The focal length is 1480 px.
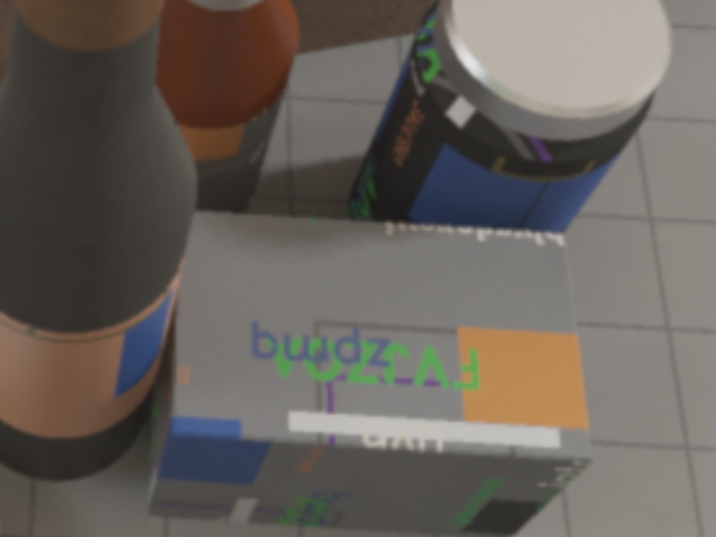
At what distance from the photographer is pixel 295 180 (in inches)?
20.59

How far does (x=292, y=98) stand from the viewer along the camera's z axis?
53.8cm

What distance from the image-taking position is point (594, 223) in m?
0.54

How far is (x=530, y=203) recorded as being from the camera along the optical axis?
44.2 cm

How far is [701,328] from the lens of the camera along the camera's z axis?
1.736 feet

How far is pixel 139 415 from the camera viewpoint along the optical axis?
0.44 m
